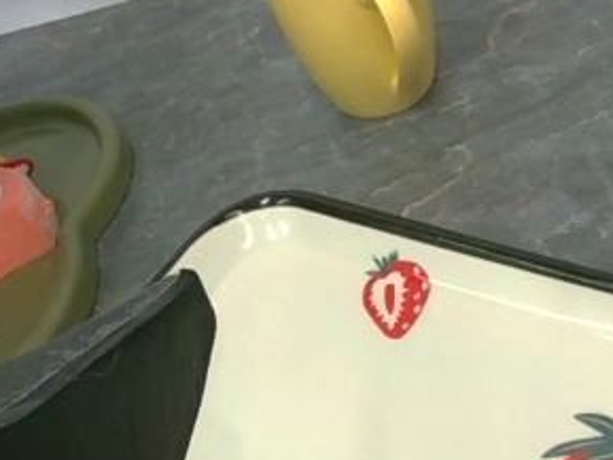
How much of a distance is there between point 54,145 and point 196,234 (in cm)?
16.3

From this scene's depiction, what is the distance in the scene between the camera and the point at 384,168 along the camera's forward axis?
46.1 centimetres

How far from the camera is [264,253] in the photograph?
0.441 meters

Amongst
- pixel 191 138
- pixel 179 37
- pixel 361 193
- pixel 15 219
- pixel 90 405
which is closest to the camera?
pixel 90 405

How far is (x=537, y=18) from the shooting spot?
50.3cm

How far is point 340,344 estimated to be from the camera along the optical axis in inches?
15.33

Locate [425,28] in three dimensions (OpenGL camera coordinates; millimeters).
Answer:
(60, 101, -452)

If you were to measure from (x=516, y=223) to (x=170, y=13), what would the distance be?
0.336m

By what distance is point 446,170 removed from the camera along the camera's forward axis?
44.4 centimetres

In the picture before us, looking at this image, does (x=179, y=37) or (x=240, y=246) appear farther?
(x=179, y=37)

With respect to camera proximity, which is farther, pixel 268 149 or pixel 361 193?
pixel 268 149

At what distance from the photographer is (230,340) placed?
1.356 feet

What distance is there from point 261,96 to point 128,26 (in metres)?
0.160

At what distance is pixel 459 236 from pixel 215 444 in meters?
0.130

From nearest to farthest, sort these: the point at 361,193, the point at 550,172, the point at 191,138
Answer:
the point at 550,172, the point at 361,193, the point at 191,138

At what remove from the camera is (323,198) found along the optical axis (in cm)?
44.2

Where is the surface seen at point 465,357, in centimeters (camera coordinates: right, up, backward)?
(6.4, -5.0, -36.1)

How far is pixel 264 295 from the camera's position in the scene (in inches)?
16.68

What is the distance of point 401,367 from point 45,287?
0.193 meters

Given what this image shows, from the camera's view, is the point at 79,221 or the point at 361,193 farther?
the point at 79,221

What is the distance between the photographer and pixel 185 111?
55.7cm

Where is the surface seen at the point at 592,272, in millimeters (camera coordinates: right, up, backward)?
(114, -17, -353)

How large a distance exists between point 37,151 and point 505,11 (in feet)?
0.940
